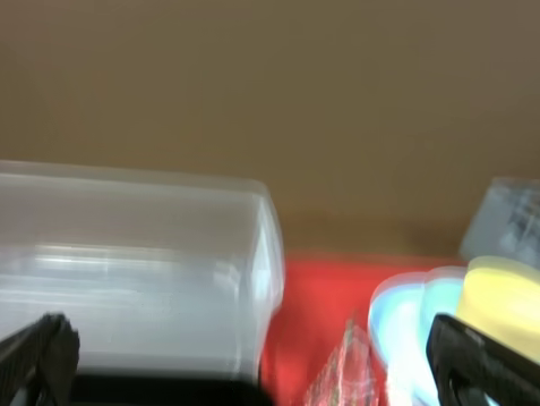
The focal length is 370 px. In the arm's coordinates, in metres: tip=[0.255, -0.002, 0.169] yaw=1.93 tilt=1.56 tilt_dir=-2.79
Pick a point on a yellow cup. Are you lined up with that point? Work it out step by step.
Yellow cup: pixel (517, 305)
Going straight down, the gripper lands: below the picture
Offset right in the picture ≈ 0.219 m
Offset up in the picture ≈ 0.145 m
Picture right, in the arm's axes = (cos(yaw), sin(yaw)) = (cos(1.93), sin(1.93)) = (-0.352, 0.936)
Picture up, in the arm's axes = (-sin(yaw), cos(yaw)) = (-0.936, -0.352)
Move = offset right * picture right + offset up * picture up = 0.219 * (-0.352, 0.936) + 0.145 * (-0.936, -0.352) = (-0.213, 0.154) m
New position = tip + move = (0.255, -0.002) + (-0.213, 0.154) = (0.042, 0.152) m
Length of the move = sqrt((-0.213)^2 + 0.154^2) = 0.263 m
Lined up (within 0.02 m)? 0.263 >= 0.02, so no
